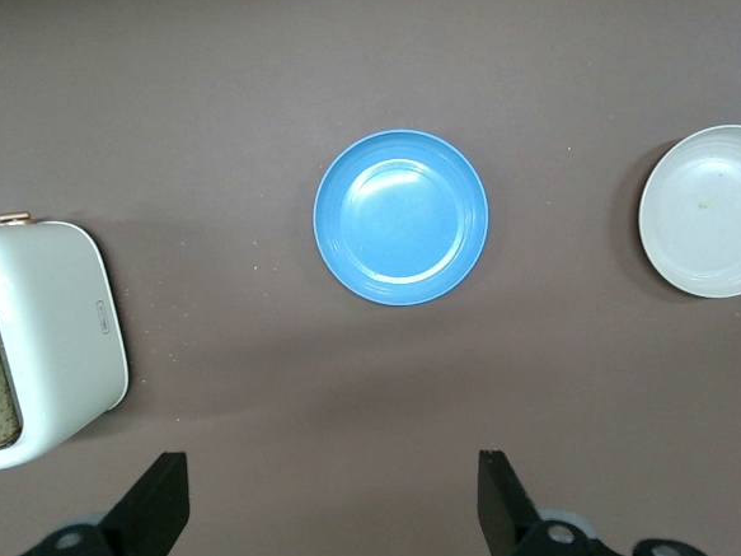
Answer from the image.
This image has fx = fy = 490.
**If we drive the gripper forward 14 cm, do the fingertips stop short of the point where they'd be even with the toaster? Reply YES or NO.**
YES.

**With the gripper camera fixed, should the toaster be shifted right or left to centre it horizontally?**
Right.

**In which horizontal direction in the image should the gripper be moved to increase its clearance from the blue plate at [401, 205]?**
Left.

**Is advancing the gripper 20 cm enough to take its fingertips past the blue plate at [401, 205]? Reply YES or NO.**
NO.

